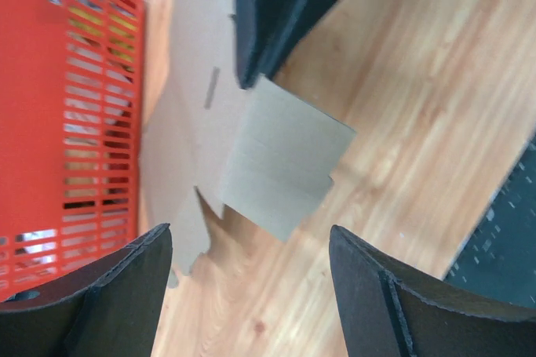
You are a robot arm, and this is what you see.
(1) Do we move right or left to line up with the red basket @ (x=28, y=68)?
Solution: left
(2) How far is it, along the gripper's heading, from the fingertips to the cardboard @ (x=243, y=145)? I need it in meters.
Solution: 0.051 m
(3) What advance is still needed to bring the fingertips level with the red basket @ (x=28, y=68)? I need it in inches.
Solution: 9.6 in
